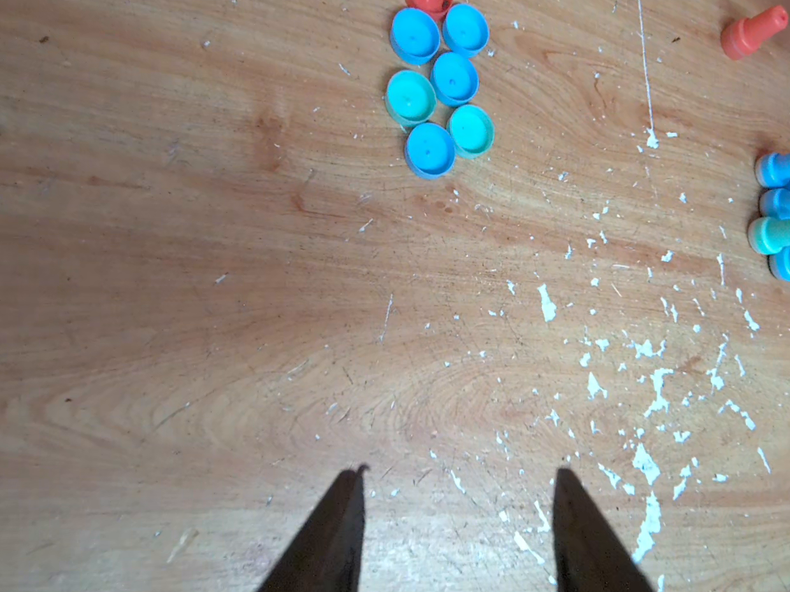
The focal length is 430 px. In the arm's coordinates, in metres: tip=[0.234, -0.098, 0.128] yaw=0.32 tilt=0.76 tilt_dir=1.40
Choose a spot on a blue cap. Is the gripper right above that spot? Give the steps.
Blue cap: at (427, 147)
Spot straight below the gripper: (354, 409)
Offset right in the picture: about 0.032 m
Offset up in the picture: about 0.122 m
Picture right, in the arm's axes = (cos(yaw), sin(yaw)) = (cos(0.32), sin(0.32)) = (0.949, 0.315)
Picture up, in the arm's axes = (-sin(yaw), cos(yaw)) = (-0.315, 0.949)
Move = offset right * picture right + offset up * picture up = 0.032 * (0.949, 0.315) + 0.122 * (-0.315, 0.949) = (-0.008, 0.126) m
Goal = tip + move = (0.234, -0.098) + (-0.008, 0.126) = (0.226, 0.028) m
Length of the move = sqrt((-0.008)^2 + 0.126^2) = 0.126 m
Lined up (within 0.02 m)? 0.126 >= 0.02, so no
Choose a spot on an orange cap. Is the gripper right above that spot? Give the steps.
Orange cap: at (746, 33)
Spot straight below the gripper: (354, 409)
Offset right in the picture: about 0.283 m
Offset up in the picture: about 0.242 m
Picture right, in the arm's axes = (cos(yaw), sin(yaw)) = (cos(0.32), sin(0.32)) = (0.949, 0.315)
Picture up, in the arm's axes = (-sin(yaw), cos(yaw)) = (-0.315, 0.949)
Move = offset right * picture right + offset up * picture up = 0.283 * (0.949, 0.315) + 0.242 * (-0.315, 0.949) = (0.192, 0.319) m
Goal = tip + move = (0.234, -0.098) + (0.192, 0.319) = (0.426, 0.221) m
Length of the move = sqrt(0.192^2 + 0.319^2) = 0.372 m
Lined up (within 0.02 m)? 0.372 >= 0.02, so no
